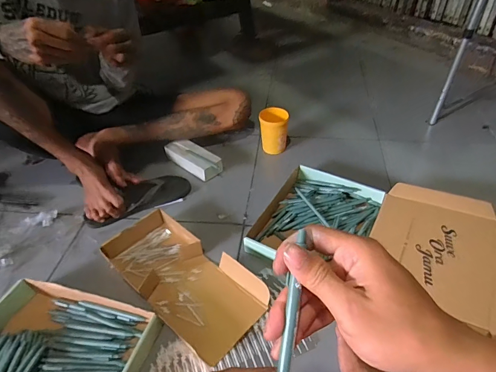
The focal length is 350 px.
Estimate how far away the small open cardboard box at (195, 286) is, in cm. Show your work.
Edges: (135, 223), (245, 333)
Real span ≈ 34.0 cm
Apparent span = √((245 − 135)² + (333 − 223)²) = 156 px
Distance = focal length × real span / apparent span = 350 × 34.0 / 156 = 76.3 cm
